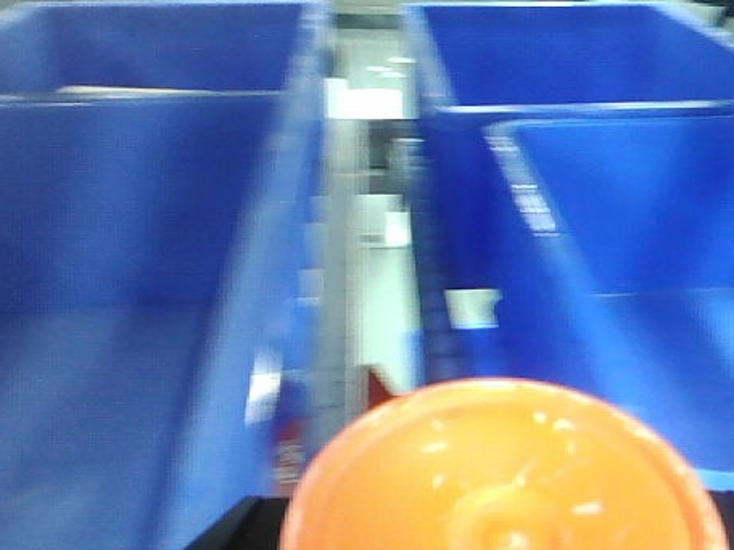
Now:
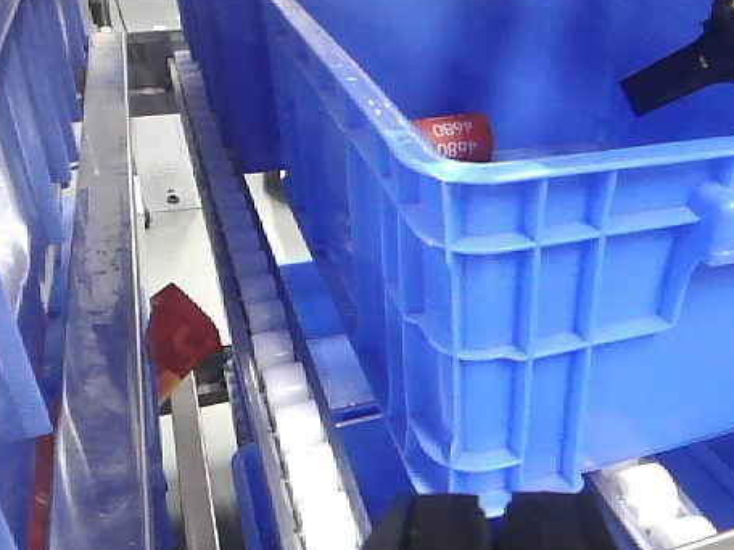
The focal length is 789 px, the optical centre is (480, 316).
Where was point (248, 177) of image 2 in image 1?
[458, 292]
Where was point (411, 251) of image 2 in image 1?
hidden
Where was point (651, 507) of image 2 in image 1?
out of view
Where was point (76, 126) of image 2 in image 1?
[312, 232]
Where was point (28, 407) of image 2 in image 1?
out of view
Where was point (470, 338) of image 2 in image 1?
out of view
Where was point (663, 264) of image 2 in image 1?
out of view
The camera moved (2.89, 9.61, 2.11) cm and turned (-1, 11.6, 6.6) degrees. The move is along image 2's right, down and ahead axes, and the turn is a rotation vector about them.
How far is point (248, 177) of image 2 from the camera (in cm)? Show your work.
Match in image 1: (458, 292)
Lens distortion: small
Corrected for the turn = (458, 292) rotated by (1, -11.6, -6.6) degrees = (292, 290)
Parallax in y = 290 − 177 = 113 px
Pixels from centre = 290 − 316 = -26 px
Depth = (focal length × move down − pixels from centre × move ahead) / parallax = (789 × 9.61 − (-26) × 2.11) / 113 = (7582.29 − (-54.86)) / 113 = 7637.15 / 113 = 67.6 cm
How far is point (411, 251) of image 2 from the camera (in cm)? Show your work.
Match in image 1: hidden, so can't triangulate
Estimated depth ≈ 31.7 cm
